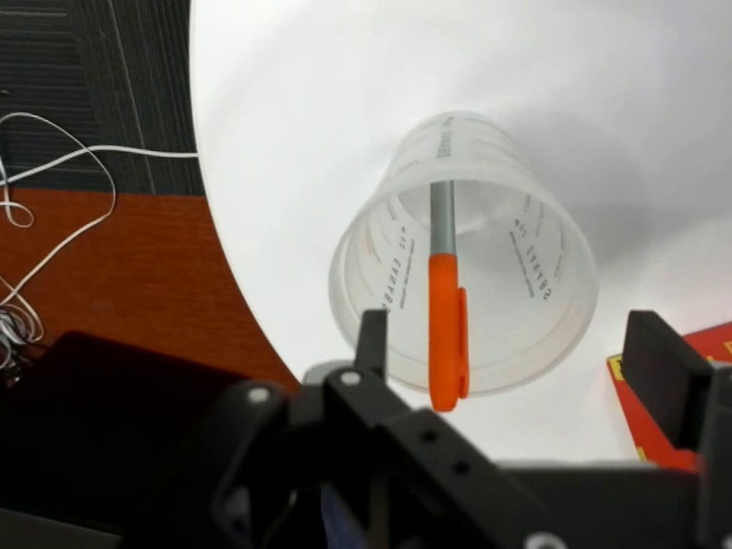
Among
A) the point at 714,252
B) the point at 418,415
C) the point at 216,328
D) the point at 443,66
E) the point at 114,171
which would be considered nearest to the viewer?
the point at 418,415

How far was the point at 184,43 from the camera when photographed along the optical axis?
3.107 feet

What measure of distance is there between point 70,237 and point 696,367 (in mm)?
1265

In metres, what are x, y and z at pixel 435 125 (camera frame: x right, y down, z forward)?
(0.032, -0.069, 0.256)

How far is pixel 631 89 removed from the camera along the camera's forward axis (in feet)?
0.849

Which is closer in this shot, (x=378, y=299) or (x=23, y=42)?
(x=378, y=299)

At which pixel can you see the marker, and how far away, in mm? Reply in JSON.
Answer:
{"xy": [447, 328], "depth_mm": 216}

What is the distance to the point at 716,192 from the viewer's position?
0.913 feet

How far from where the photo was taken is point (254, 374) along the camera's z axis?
52.65 inches

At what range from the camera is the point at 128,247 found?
1177 millimetres

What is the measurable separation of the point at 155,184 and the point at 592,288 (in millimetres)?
1029

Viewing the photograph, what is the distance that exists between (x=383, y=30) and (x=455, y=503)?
0.774 ft

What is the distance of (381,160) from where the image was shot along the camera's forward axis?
29.5 cm

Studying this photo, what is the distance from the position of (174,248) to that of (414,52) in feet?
3.242

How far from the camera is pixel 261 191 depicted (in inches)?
12.25

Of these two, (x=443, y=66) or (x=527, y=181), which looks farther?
(x=443, y=66)

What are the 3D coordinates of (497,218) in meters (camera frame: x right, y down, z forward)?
(0.072, -0.031, 0.303)

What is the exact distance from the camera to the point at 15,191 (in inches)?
45.20
